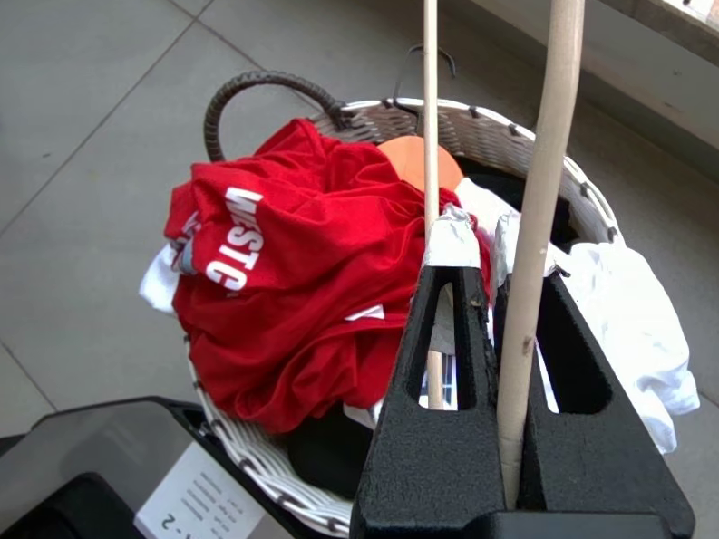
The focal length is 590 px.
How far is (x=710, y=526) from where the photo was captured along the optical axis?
63.2 cm

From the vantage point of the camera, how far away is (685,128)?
659mm

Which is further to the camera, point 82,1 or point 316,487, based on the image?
point 82,1

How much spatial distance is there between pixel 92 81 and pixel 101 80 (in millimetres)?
18

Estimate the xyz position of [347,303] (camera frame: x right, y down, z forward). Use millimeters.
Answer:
(-7, 22, 408)

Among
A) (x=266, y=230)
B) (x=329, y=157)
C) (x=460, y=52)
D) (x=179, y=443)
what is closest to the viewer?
(x=266, y=230)

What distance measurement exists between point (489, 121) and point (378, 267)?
168 millimetres

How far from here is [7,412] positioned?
964 millimetres

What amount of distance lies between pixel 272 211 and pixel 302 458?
0.696 ft

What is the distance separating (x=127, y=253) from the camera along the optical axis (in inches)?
38.05

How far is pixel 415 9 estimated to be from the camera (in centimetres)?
91.5

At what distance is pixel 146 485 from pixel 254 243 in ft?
1.005

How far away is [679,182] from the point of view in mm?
723

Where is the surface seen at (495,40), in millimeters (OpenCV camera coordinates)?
(201, -340, 845)

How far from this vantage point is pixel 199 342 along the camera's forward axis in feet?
1.496

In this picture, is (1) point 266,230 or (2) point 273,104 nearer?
(1) point 266,230

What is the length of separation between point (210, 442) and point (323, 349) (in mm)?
233

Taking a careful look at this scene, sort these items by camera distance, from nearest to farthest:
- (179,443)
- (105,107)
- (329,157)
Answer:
(329,157) < (179,443) < (105,107)

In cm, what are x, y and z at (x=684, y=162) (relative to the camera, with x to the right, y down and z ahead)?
(42.5, -14.0, 72.2)

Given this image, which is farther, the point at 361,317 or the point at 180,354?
the point at 180,354

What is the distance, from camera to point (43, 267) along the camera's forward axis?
3.310ft

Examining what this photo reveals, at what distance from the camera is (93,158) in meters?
1.033

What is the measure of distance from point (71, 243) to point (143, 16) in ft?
1.368
